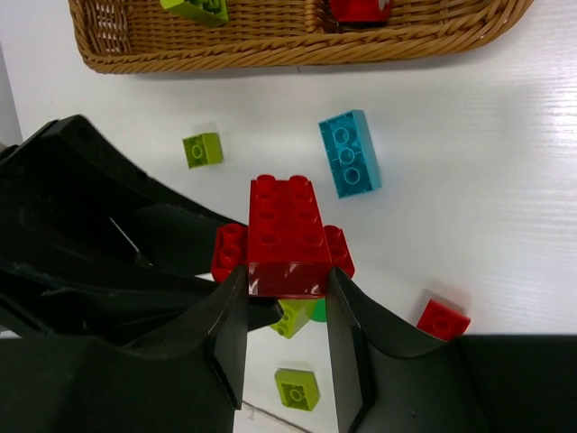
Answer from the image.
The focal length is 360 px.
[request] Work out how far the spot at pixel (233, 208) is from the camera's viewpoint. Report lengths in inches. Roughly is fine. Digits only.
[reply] 15
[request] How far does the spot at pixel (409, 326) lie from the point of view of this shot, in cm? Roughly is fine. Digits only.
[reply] 8
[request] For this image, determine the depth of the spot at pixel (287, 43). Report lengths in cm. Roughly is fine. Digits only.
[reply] 24
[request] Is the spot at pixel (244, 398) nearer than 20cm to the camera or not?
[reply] No.
